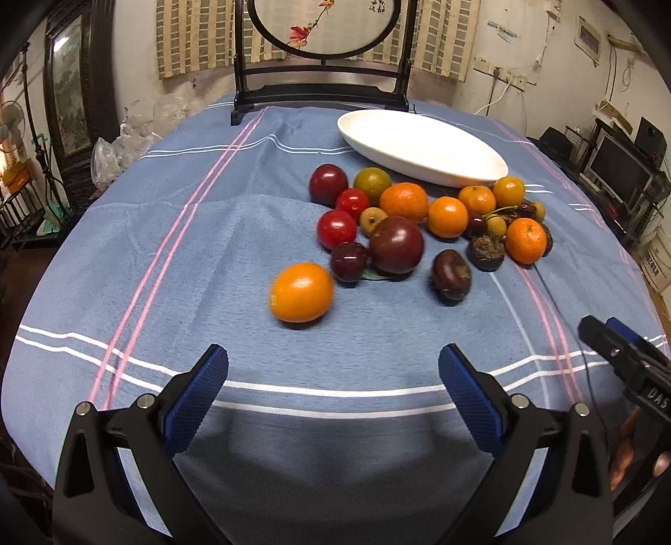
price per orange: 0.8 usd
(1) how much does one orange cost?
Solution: one orange costs 0.8 usd.
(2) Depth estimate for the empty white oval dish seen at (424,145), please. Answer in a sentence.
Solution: Its depth is about 35.2 centimetres.
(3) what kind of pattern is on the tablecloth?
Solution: it has white and pink stripes that cross each other on a blue background.
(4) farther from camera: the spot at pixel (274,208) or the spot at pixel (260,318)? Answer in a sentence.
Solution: It would be the spot at pixel (274,208).
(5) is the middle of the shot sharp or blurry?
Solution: pretty sharp
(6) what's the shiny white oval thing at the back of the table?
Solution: an empty plate
